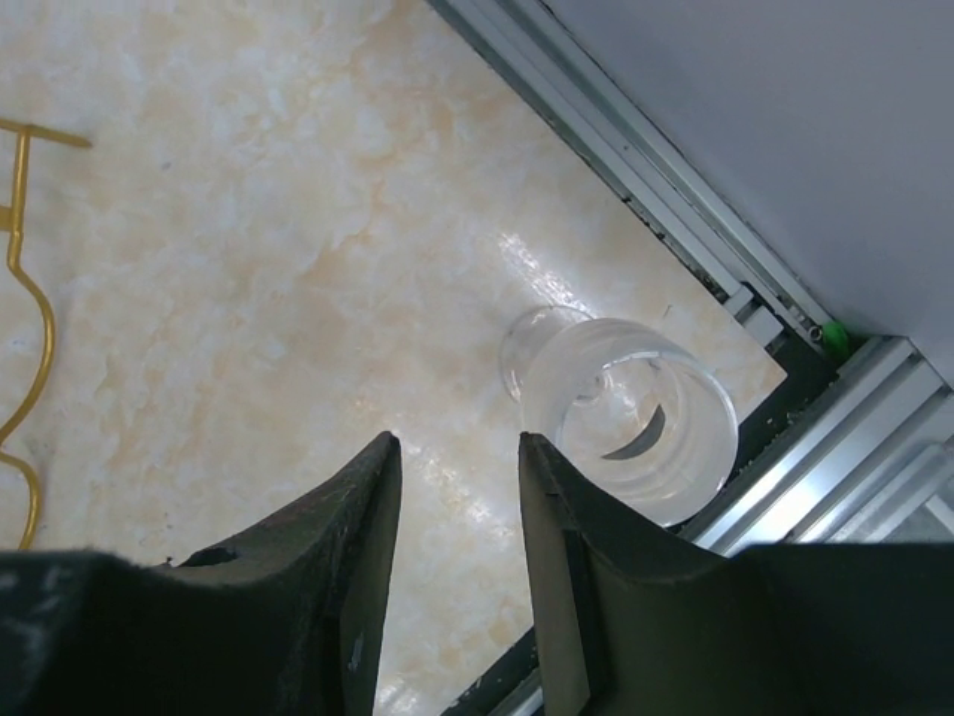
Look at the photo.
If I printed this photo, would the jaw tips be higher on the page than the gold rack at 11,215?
No
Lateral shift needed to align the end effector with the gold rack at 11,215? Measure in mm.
Left by 255 mm
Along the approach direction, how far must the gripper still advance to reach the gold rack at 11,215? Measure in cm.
19 cm
